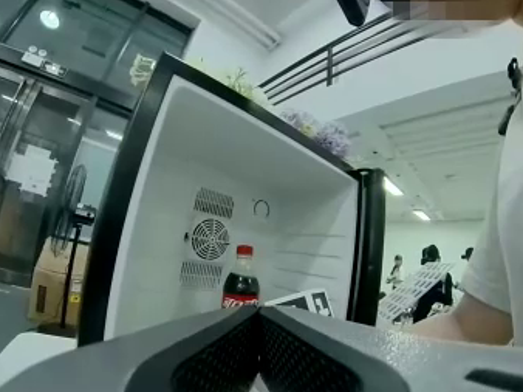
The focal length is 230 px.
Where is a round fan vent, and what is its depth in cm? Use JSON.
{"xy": [209, 237], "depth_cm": 44.8}
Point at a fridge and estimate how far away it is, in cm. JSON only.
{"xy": [209, 174], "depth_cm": 46.1}
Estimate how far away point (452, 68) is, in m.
1.47
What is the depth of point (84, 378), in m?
0.04
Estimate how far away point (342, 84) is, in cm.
242.1
